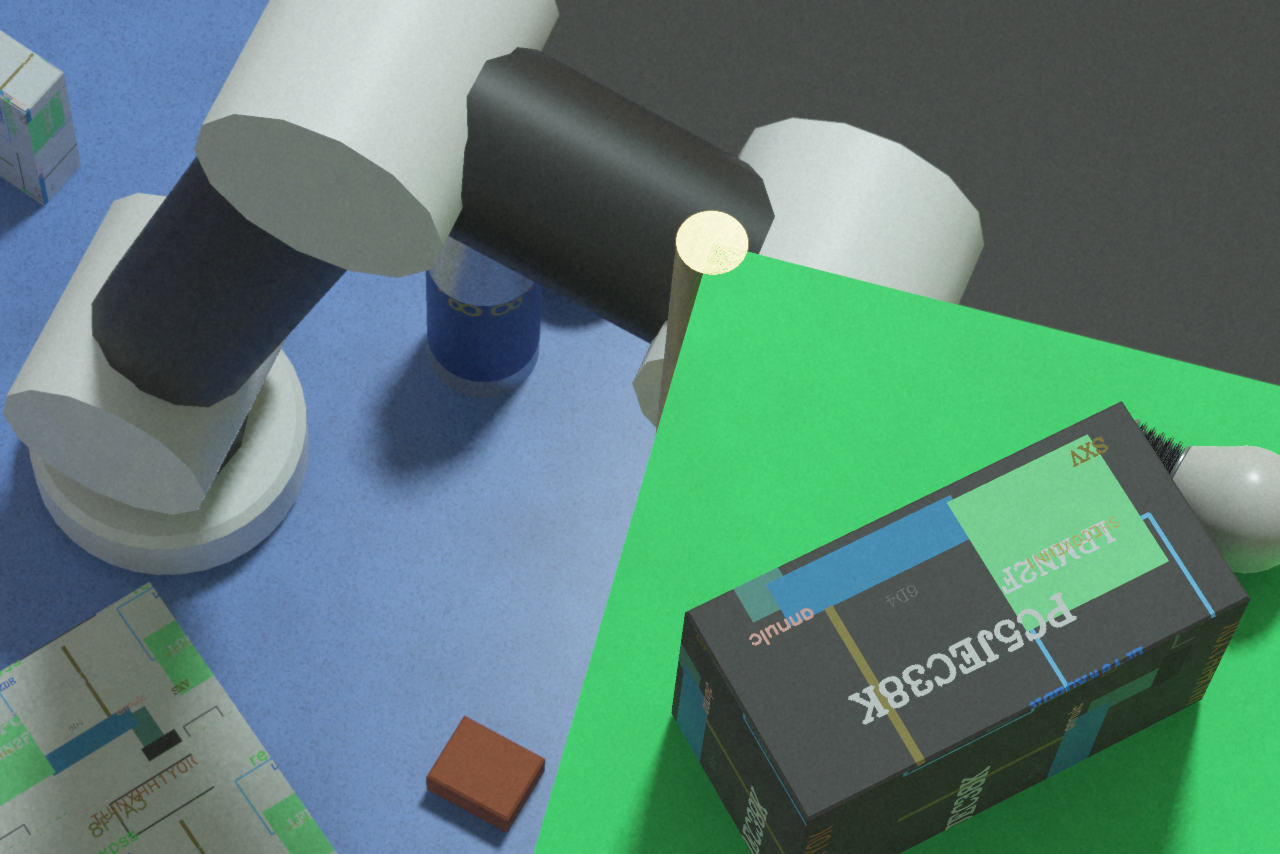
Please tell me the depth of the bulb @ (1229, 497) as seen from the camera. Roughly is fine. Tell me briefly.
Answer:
Roughly 1.0 meters.
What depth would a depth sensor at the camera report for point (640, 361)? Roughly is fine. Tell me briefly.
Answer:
The depth is 1.6 meters.
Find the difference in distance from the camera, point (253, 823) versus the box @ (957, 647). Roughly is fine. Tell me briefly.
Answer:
Approximately 0.6 meters.
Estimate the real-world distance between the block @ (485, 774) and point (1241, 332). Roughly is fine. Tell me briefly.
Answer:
They're about 1.2 meters apart.
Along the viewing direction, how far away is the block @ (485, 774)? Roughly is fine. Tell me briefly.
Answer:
1.5 meters or so.
